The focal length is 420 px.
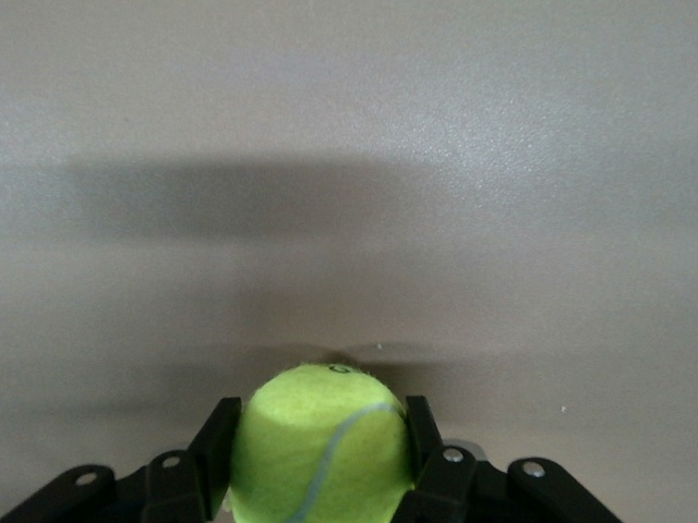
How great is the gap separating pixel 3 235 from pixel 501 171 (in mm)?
196

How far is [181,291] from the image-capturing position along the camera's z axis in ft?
0.56

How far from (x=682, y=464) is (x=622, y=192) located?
0.401 feet

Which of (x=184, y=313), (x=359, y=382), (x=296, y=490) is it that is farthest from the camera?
(x=184, y=313)

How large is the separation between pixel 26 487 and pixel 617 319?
0.873 feet

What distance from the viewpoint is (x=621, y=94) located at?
0.15 metres

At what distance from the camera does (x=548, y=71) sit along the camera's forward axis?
0.494ft

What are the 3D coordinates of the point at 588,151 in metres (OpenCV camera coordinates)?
(0.088, -0.041, 0.156)

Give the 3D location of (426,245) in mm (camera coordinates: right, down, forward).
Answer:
(29, -7, 164)

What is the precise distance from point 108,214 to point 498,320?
160 millimetres

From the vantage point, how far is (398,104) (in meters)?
0.15

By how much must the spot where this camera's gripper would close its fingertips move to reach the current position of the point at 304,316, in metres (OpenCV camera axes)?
(-0.008, -0.038, 0.007)

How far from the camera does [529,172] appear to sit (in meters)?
0.16

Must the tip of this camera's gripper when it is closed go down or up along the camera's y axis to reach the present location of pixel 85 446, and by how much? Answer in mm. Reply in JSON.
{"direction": "down", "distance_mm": 21}

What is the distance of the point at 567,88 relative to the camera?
0.497 feet

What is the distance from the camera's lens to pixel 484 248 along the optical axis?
6.44 inches

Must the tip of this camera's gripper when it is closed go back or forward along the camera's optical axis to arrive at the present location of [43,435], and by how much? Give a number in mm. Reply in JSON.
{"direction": "forward", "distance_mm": 20}

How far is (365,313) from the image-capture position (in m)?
0.17

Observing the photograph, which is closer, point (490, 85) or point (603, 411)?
point (490, 85)

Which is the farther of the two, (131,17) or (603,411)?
(603,411)

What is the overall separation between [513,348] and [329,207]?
93 millimetres

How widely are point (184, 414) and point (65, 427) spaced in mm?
54

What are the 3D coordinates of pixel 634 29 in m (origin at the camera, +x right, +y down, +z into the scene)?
(0.099, -0.082, 0.147)

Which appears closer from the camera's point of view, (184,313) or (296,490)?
(296,490)

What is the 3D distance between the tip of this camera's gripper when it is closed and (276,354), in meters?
0.03

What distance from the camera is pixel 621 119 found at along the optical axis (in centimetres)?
15.3

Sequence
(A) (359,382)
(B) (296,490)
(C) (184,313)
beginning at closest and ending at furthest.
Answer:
(B) (296,490)
(A) (359,382)
(C) (184,313)
